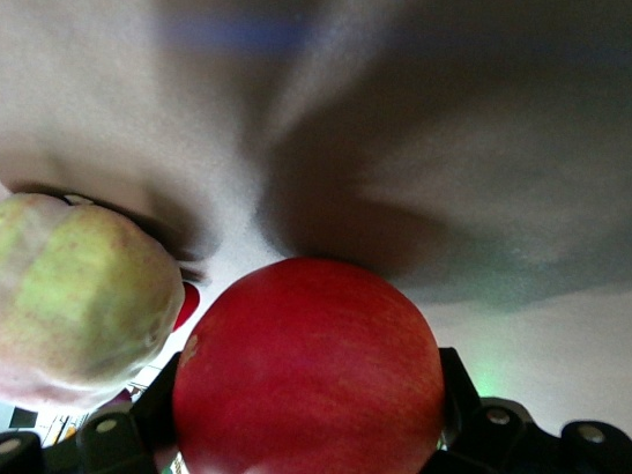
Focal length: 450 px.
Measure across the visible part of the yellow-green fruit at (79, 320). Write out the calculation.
Real size ≈ 7.1 cm
Opposite edges: (79, 198), (79, 410)
Apparent size = 410 - 198 = 212 px
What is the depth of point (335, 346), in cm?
11.1
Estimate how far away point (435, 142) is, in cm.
8.5
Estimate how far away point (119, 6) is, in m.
0.073
